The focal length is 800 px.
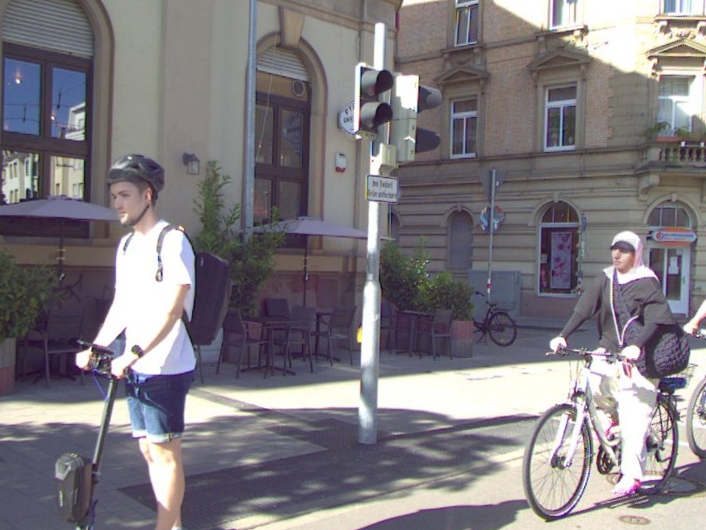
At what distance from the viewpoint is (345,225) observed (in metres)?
12.3

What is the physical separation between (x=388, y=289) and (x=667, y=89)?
16.0 meters

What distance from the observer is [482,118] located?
28332 millimetres

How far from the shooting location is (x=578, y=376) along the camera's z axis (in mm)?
5323

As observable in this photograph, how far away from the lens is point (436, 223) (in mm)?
29292

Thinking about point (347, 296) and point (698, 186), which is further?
point (698, 186)

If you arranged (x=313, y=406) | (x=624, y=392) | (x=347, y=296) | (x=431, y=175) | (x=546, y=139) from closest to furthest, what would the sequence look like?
(x=624, y=392) → (x=313, y=406) → (x=347, y=296) → (x=546, y=139) → (x=431, y=175)

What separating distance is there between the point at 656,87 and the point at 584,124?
227 centimetres

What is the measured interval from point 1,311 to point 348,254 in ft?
23.0

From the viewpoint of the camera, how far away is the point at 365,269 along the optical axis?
46.9ft

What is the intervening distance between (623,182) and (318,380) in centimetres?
1823

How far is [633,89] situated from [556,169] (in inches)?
125

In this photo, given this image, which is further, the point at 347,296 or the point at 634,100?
the point at 634,100

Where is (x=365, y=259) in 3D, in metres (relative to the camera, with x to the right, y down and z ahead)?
(0.20, -0.09, 14.15)

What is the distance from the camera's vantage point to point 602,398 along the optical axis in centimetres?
559

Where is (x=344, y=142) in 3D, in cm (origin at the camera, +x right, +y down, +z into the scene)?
(-18, -206, 1402)

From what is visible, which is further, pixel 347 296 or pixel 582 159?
pixel 582 159

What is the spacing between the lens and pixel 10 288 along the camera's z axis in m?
8.12

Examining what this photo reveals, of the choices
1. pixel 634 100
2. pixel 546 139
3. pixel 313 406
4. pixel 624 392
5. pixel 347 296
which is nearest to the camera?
pixel 624 392

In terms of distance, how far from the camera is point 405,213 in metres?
30.1

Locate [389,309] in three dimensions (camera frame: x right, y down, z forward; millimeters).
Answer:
(610, 756, 14303)

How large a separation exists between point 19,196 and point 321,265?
9.52 meters

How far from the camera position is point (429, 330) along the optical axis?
43.6ft
